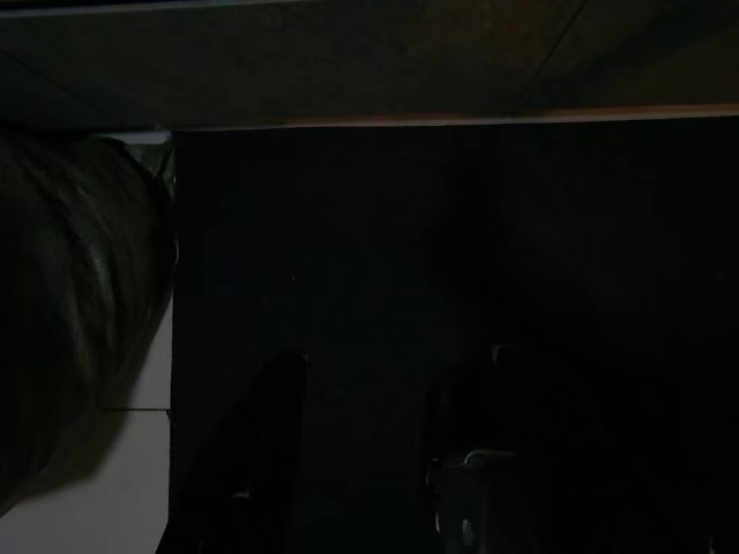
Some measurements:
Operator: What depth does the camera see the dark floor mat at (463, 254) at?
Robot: 61.6 centimetres
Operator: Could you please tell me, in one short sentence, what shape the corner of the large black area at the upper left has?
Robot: It is a square corner, close to a right angle.
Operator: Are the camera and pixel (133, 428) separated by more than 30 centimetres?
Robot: yes
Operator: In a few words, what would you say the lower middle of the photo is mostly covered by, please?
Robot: A very dark, black surface
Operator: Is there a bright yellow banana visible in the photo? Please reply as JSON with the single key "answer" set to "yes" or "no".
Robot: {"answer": "no"}
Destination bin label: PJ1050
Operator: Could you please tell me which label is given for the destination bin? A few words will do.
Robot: Bin label PJ1050
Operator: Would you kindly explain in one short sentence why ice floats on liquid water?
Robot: Ice floats because it is less dense than liquid water.
